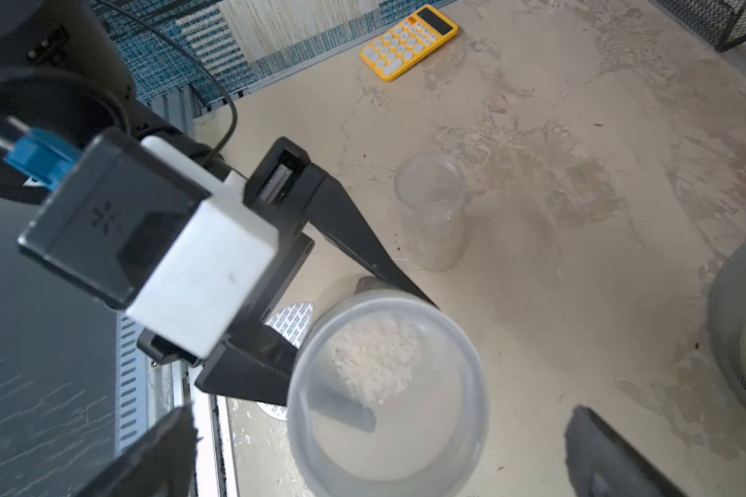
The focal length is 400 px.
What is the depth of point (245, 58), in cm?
70.8
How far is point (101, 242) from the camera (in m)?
0.083
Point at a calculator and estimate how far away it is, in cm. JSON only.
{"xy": [413, 39], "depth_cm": 62.4}
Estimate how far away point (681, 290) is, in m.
0.389
